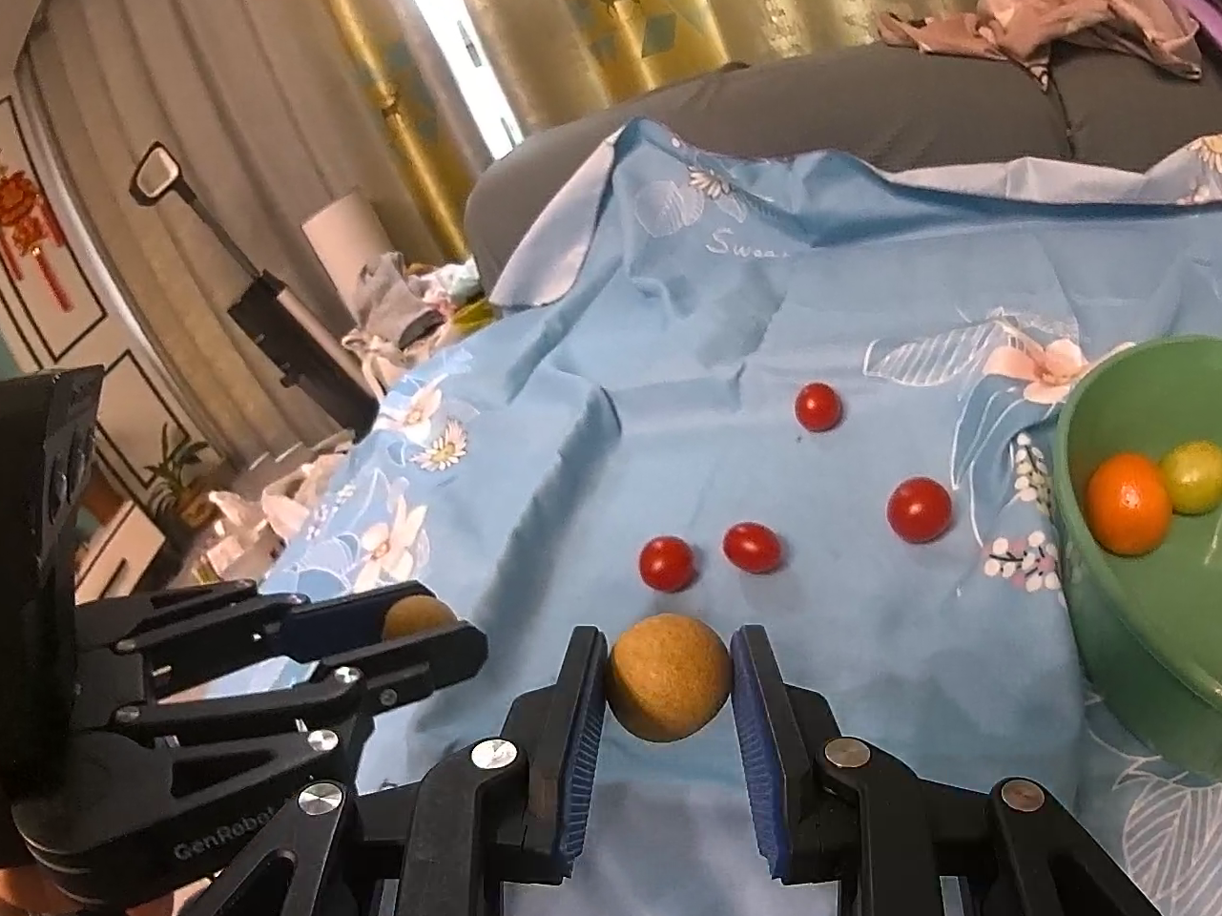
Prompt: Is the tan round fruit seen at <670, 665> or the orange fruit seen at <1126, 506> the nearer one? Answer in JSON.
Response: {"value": "tan round fruit"}

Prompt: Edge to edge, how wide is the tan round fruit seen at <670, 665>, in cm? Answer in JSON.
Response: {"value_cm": 2.5}

